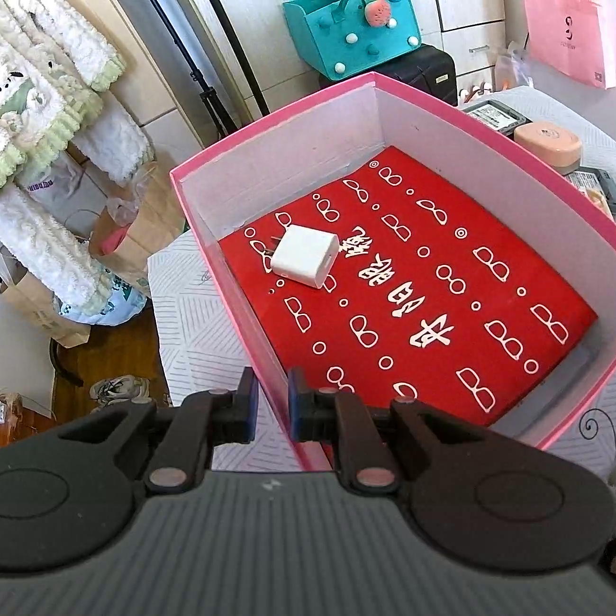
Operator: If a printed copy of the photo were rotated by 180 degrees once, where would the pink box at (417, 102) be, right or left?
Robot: Left.
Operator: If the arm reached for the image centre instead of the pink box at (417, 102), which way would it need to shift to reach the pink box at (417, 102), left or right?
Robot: Right.
